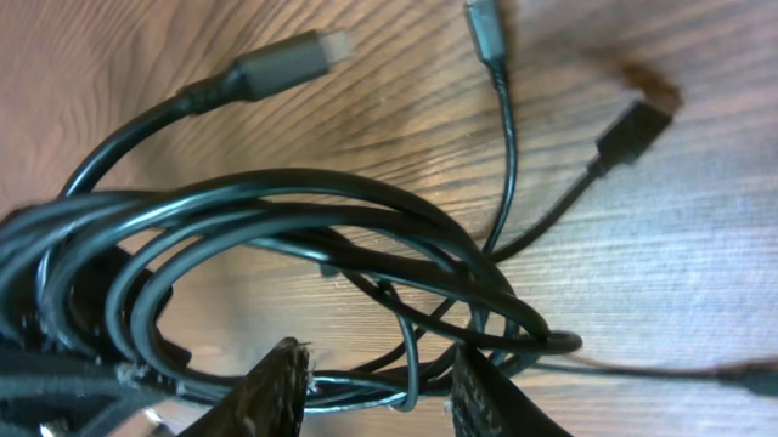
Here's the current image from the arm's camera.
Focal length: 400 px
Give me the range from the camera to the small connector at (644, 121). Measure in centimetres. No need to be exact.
Approximately 15 cm.

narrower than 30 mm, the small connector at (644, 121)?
Yes

